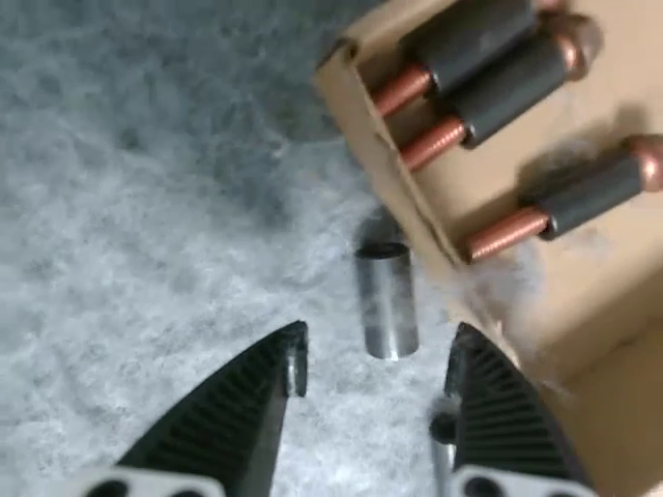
Distance of the point at <287, 81> relative to the loose grey sleeve seen at <385, 300> in cm? No need to be exact.

7 cm

From this vantage point, how far off is the loose grey sleeve seen at <385, 300> in cm? No need to be exact.

15 cm

Need depth of the box wall seen at <357, 98> from the camera. Give it in cm. No need to be exact.

11 cm

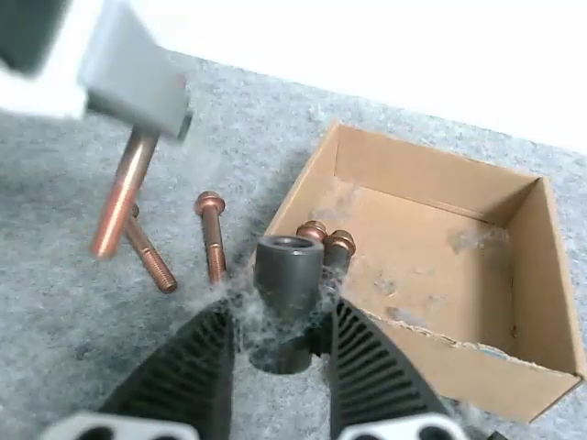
Distance of the upright dark cylindrical sleeve seen at <287, 268> relative to the point at <566, 386> in cm? No need to be exact.

16 cm

From this vantage point, how far off is the upright dark cylindrical sleeve seen at <287, 268> in cm? No need to be exact.

10 cm

Need depth of the point at <336, 319> from the camera. Give it in cm. No need to be exact.

11 cm

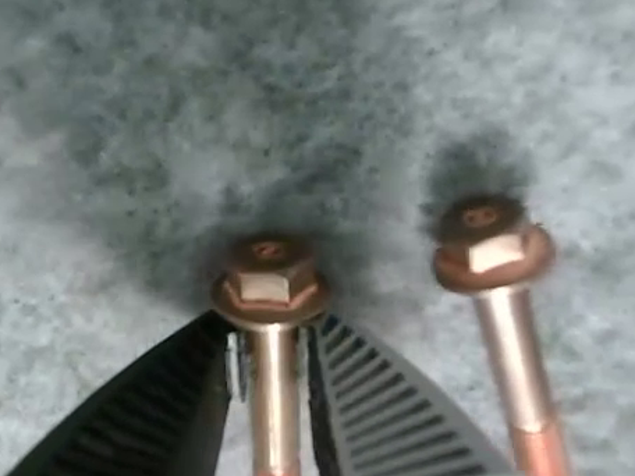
Distance of the grey felt-covered desk seen at <32, 100> relative to the point at <61, 241> in cm? No need to be exact.

3 cm

From this vantage point, how far off is the copper-coloured hex-flange bolt seen at <273, 287> in cm? No need to be exact.

11 cm

Need depth of the grey felt-covered desk seen at <32, 100> from the camera. Give it in cm. No need to be exact.

11 cm

